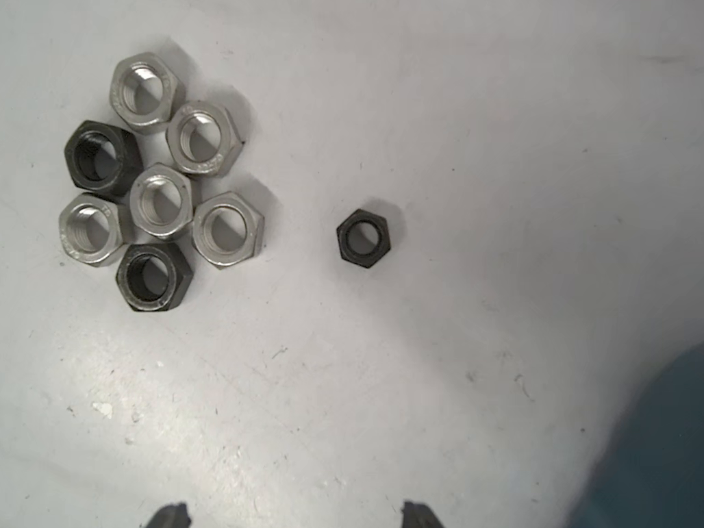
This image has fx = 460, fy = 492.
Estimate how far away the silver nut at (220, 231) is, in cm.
16.8
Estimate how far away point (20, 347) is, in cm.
18.7
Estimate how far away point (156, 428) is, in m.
0.18
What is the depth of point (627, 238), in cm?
16.0
